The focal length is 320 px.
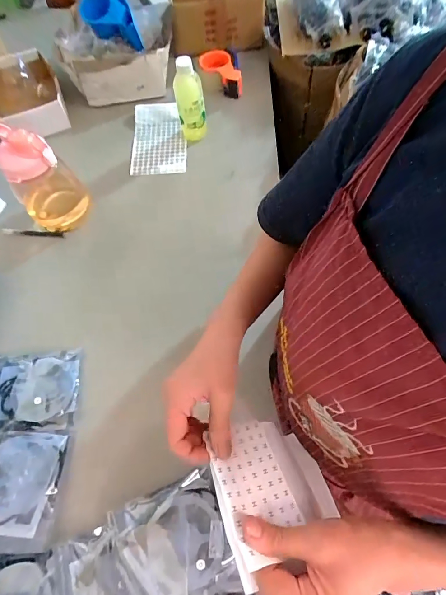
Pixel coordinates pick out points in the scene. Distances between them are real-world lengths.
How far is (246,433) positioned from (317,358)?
0.13 metres

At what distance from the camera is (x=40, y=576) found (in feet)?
1.42

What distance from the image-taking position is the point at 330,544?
0.842ft

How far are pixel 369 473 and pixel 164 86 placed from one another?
0.94 metres

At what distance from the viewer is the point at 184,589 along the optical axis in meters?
0.39

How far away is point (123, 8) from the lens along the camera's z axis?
0.80 m

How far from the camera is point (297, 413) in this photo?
1.134ft

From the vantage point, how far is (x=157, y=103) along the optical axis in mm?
826

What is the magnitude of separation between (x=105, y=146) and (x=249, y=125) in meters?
0.39

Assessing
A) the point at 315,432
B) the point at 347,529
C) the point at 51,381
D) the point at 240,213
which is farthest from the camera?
the point at 240,213

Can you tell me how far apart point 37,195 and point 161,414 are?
0.49 metres

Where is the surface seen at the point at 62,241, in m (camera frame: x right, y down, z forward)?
(-0.336, -0.118, 0.688)

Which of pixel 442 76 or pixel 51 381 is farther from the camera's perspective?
pixel 51 381

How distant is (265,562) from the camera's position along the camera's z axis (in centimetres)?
26.0

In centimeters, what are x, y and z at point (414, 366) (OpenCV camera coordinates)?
(12.9, 4.6, 21.5)

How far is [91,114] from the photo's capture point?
842 millimetres

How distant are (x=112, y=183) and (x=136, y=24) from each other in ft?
1.45

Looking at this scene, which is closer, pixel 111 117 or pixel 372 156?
pixel 372 156

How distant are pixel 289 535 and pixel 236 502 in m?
0.05

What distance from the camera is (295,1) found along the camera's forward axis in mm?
849

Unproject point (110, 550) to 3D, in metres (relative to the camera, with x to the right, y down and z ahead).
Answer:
(-0.148, 0.334, 0.429)

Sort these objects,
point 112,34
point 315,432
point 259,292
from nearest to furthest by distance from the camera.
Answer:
1. point 315,432
2. point 259,292
3. point 112,34

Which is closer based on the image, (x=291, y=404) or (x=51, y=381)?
(x=291, y=404)
